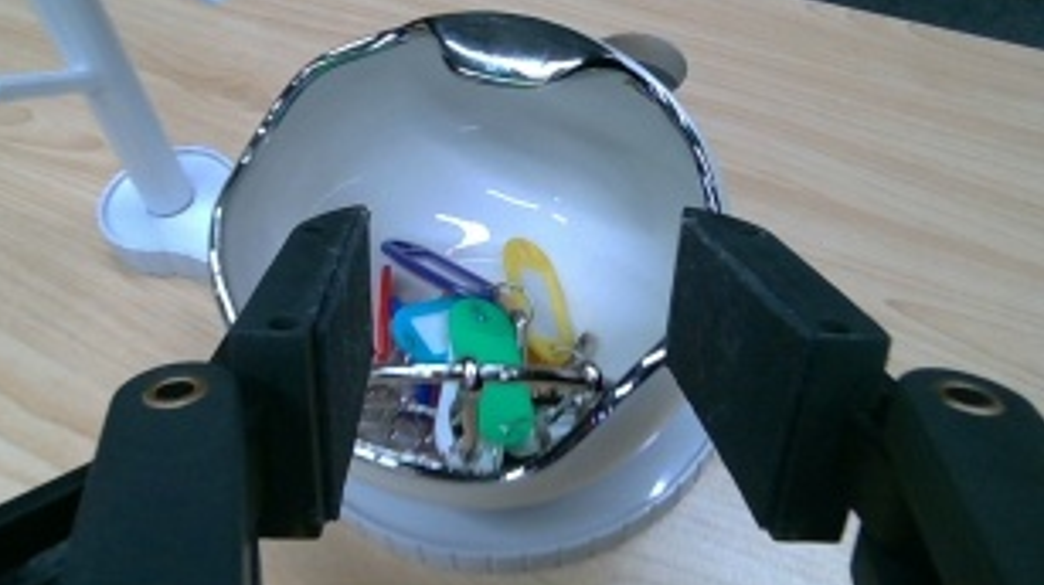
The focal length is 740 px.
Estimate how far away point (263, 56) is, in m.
0.381
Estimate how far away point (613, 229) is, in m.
0.236
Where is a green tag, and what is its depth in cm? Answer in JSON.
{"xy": [481, 324], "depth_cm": 21.7}
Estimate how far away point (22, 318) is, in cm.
29.0
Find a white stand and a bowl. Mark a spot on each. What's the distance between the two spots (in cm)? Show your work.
White stand: at (154, 209), depth ~ 29.6 cm
Bowl: at (481, 124), depth ~ 24.3 cm
Difference in the image plane ~ 13.2 cm
Depth difference = 29.6 - 24.3 = 5.3 cm
Distance = sqrt(difference in the image plane**2 + depth difference**2) = sqrt(13.2**2 + 5.3**2) = 14.2 cm
